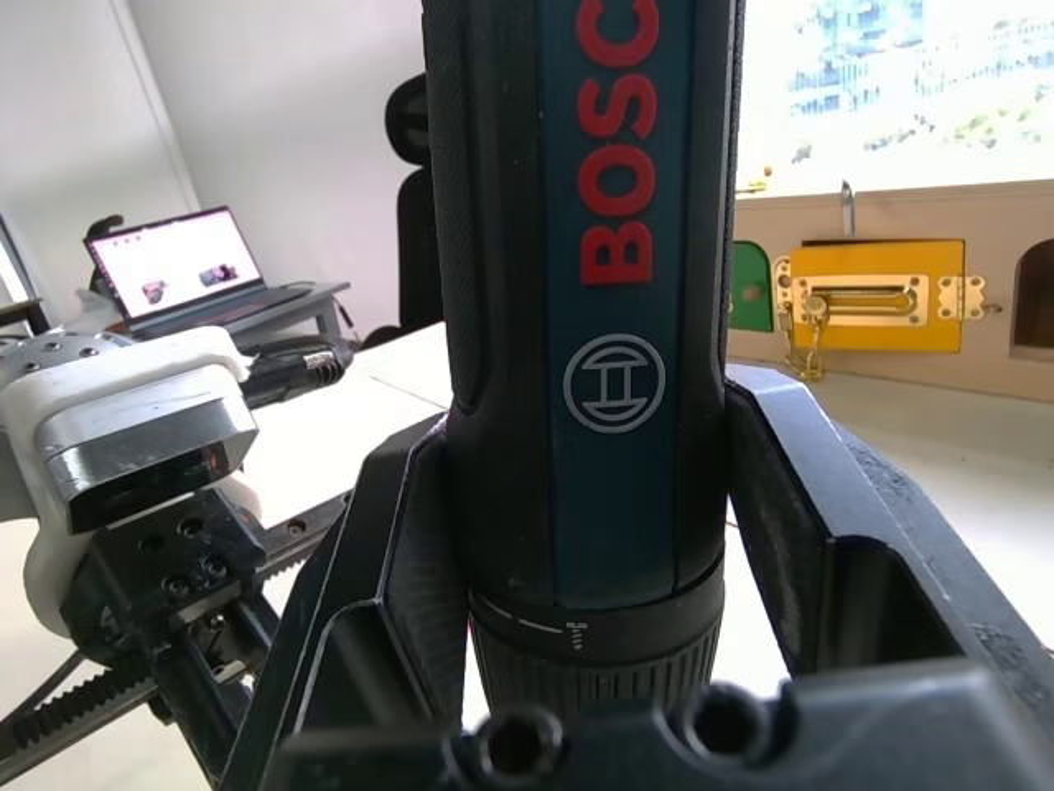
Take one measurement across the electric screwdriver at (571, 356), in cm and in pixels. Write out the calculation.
Actual span ≈ 3.1 cm
Endpoints: (450, 356), (722, 356)
Apparent span = 722 - 450 = 272 px
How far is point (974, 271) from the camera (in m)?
0.368
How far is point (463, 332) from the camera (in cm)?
7.3
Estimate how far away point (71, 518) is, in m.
0.137
